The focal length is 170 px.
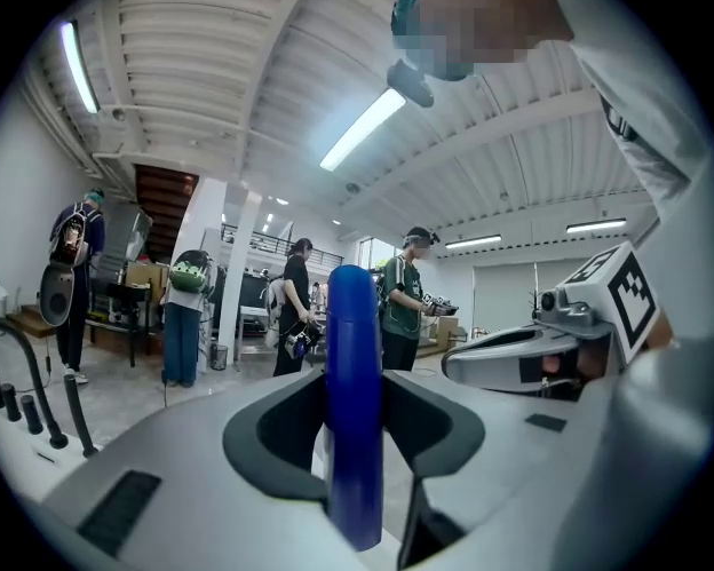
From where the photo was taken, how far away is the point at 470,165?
172.6cm

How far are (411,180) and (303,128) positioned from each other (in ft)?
5.26

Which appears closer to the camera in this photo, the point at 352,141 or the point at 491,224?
the point at 352,141

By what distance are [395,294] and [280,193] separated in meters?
2.50

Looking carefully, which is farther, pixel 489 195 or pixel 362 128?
pixel 489 195

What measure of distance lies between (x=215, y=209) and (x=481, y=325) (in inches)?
284.48

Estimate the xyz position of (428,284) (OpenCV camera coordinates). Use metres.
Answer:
(2.217, -0.035, 5.142)

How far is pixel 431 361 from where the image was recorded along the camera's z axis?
355.6 centimetres

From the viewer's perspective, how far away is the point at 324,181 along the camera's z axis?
8.128ft

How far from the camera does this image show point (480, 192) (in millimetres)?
2165

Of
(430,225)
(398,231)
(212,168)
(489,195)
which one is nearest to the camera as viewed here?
(212,168)

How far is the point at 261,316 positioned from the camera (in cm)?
207.2

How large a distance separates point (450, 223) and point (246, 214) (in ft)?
12.20

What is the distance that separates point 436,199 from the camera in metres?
2.59

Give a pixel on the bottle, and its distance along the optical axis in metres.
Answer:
[354, 406], 0.077 metres

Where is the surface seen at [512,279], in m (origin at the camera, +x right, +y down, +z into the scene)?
(3.988, -0.145, 3.595)

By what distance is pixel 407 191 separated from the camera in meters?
2.52

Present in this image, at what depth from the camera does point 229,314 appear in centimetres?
200.3
